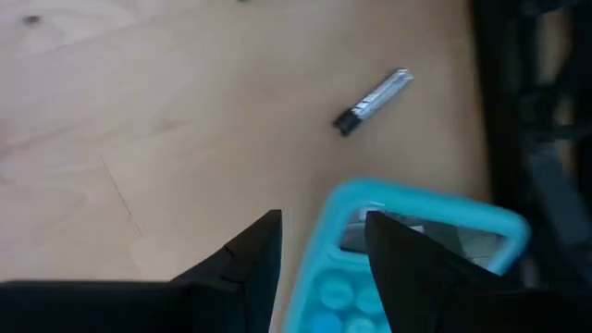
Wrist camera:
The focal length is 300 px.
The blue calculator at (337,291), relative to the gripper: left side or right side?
Right.
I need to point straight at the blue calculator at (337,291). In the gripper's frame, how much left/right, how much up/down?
Right: 0.4 inches, down: 2.5 inches.
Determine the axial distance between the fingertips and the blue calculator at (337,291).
1.3 inches.
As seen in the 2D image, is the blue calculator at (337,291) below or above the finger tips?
Below.
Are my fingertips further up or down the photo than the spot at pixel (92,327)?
Up.
